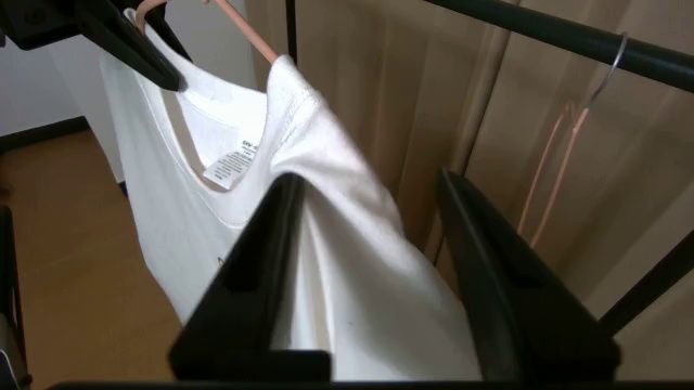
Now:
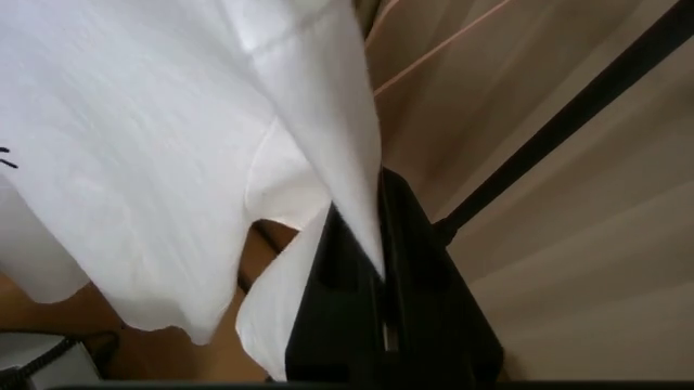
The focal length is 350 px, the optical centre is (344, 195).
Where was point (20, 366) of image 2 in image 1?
out of view
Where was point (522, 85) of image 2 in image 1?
[629, 205]
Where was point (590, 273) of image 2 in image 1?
out of view
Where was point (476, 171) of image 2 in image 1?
[597, 288]
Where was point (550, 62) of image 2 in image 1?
[654, 184]
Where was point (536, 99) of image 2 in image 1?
[648, 217]
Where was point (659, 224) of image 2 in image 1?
out of view
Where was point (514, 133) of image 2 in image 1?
[632, 250]
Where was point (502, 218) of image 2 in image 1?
[641, 340]
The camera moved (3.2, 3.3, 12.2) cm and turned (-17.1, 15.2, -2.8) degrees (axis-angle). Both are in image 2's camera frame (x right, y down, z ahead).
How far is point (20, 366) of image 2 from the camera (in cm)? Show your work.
Match in image 1: out of view, so can't triangulate
Estimated depth: about 69.7 cm
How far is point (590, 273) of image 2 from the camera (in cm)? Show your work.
Match in image 1: out of view, so can't triangulate
Estimated depth: about 74.2 cm
